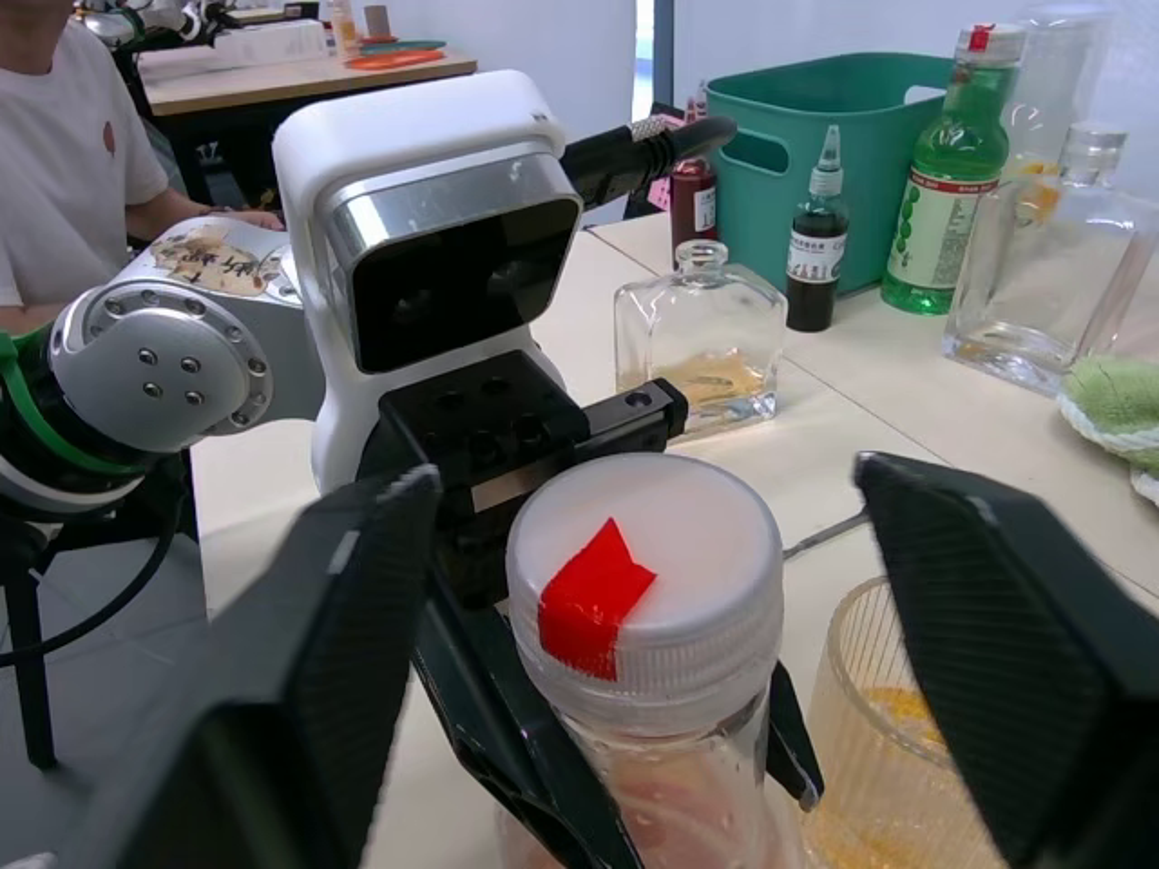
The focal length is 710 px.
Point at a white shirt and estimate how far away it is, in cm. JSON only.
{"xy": [78, 162], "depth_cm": 90.0}
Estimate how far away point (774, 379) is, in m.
0.442
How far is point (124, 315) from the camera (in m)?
0.196
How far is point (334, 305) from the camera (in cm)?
12.4
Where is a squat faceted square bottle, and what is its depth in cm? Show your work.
Pixel: (701, 326)
Endpoints: (700, 241), (700, 435)
Span in the image = 435 - 241 = 194 px
True span ≈ 11.5 cm
Depth = focal length * true span / span in the image = 710 * 11.5 / 194 = 42.1 cm
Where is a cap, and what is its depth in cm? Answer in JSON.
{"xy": [645, 601], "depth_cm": 9.0}
